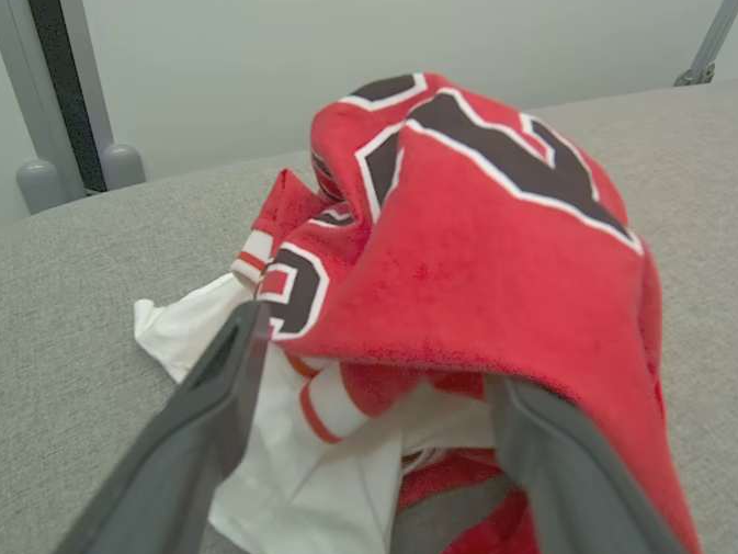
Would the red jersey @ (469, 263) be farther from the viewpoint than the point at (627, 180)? No
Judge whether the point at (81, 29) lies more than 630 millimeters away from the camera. No
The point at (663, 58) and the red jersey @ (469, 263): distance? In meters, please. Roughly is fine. Approx. 1.05 meters
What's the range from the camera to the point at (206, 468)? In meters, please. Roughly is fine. Approx. 0.07 meters
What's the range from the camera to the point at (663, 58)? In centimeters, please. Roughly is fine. Approx. 94 centimeters
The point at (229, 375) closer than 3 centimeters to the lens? No
